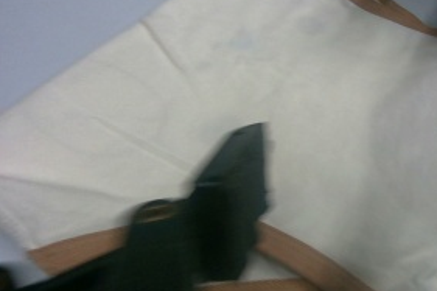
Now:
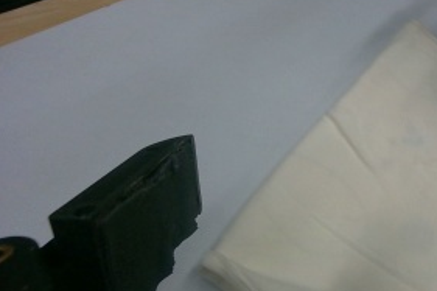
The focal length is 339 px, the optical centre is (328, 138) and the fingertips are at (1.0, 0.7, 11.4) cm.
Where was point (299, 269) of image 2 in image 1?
[66, 170]
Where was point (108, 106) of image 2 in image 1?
out of view
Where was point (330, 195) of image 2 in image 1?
[124, 97]
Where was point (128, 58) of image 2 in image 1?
out of view
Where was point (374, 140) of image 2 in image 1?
[192, 44]
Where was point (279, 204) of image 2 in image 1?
[50, 108]
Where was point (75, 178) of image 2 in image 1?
out of view
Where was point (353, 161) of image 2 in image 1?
[162, 63]
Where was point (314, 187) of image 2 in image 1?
[107, 91]
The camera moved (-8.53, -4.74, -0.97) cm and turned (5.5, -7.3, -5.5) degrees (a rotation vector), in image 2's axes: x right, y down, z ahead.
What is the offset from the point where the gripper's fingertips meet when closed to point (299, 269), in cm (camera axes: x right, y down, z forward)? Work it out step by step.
Same point in image 1: (66, 170)
Lens distortion: small
Without the rotation = (66, 170) rotated by (-5.5, 7.3, 5.5) degrees = (124, 178)
Parallax in x = 124 − 299 = -175 px
Pixels from centre = 124 − 328 = -204 px
Depth = (focal length × move right − pixels from centre × move ahead) ÷ parallax = (339 × (-8.53) − (-204) × (-0.97)) ÷ (-175) = (-2891.67 − 197.88) ÷ (-175) = -3089.55 ÷ (-175) = 17.7 cm
Right of the camera = (x − centre x) × depth ÷ focal length = (299 − 328) × 17.7 ÷ 339 = -1.5 cm
Down from the camera = (y − centre y) × depth ÷ focal length = (269 − 138) × 17.7 ÷ 339 = 6.8 cm
From the fingertips = (right, down, depth) − fingertips = (-1.5, 6.8, 17.7) − (1.0, 0.7, 11.4) = (-2.5, 6.1, 6.3) cm
Is that point where the fingertips would close? no
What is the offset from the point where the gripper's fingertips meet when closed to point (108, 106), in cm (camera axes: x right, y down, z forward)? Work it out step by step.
Same point in image 1: out of view, so can't triangulate
Depth ≈ 24.0 cm
Right of the camera ≈ -15.8 cm
Down from the camera ≈ -2.3 cm
From the fingertips = (right, down, depth) − fingertips = (-15.8, -2.3, 24.0) − (1.0, 0.7, 11.4) = (-16.8, -3.0, 12.6) cm
Is that point where the fingertips would close? no
